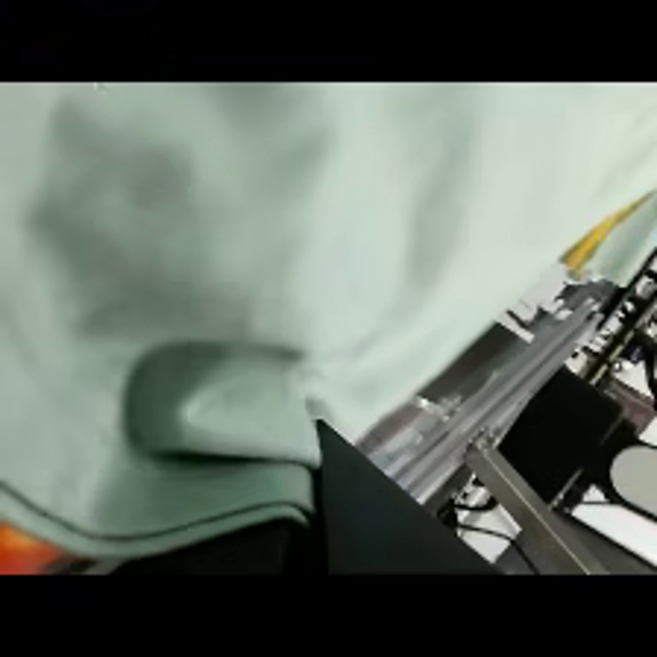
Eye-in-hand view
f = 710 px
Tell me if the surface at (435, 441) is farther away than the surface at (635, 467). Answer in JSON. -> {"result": false}
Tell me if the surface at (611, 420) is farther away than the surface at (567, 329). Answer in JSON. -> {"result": false}
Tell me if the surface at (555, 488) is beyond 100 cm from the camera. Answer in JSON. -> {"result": false}
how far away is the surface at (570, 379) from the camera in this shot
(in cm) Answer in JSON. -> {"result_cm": 65.5}
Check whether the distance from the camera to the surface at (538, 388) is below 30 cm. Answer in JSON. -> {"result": false}
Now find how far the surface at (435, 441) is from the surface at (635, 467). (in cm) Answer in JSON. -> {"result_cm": 21.5}
